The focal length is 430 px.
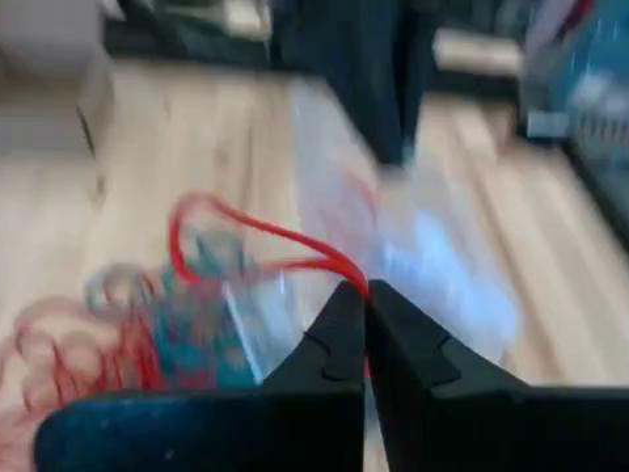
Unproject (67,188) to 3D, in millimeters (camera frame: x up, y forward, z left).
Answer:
(42, 381, 218)

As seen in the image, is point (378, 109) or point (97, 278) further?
point (97, 278)

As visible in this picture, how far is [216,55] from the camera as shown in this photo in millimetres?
518

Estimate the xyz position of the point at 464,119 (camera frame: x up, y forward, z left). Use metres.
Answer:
(0.155, 0.562, -0.201)

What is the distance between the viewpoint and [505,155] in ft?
1.738

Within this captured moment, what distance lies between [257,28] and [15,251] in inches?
15.08

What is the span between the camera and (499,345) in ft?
1.174

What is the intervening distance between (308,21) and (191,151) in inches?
11.42

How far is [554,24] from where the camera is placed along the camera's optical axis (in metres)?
2.471

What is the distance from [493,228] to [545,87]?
1.013 ft

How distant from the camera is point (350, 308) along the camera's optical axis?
86 mm

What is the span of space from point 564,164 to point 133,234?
1.694 feet

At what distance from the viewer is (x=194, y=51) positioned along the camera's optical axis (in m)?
0.513

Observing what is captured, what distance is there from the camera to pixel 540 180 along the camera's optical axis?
1.673 ft

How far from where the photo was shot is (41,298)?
31.6 centimetres

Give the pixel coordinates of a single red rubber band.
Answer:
(250, 236)

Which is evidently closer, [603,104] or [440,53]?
[440,53]

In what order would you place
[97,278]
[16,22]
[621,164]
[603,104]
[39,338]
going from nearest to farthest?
[39,338], [97,278], [16,22], [603,104], [621,164]
